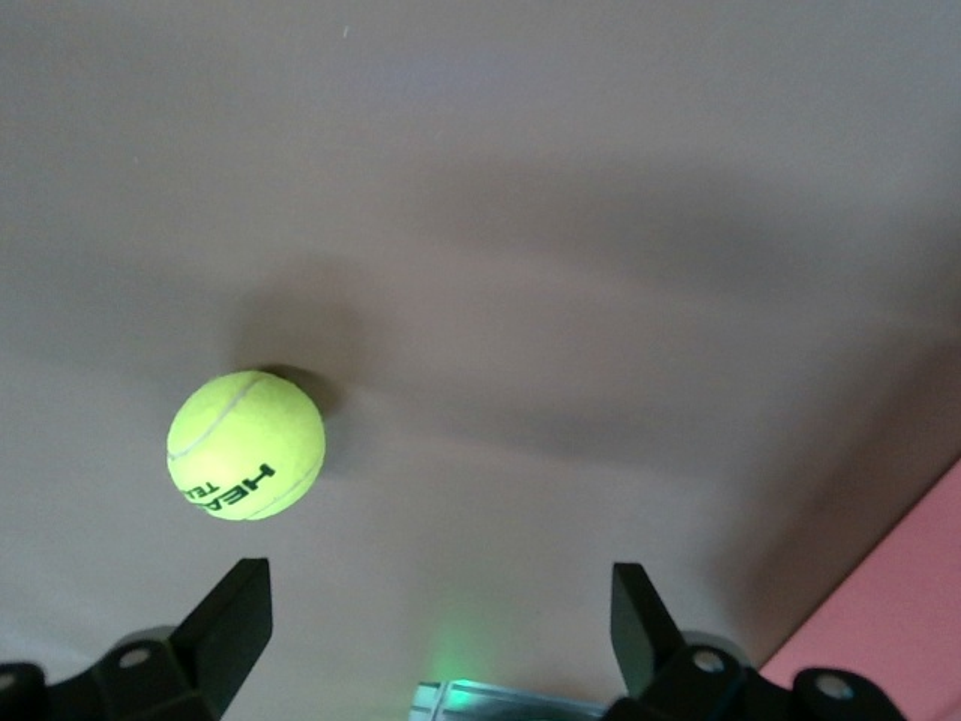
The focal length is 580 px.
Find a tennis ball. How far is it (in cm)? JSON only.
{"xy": [245, 439], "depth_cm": 23.5}
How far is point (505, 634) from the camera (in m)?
0.381
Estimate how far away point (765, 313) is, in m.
0.248
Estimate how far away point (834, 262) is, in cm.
23.5
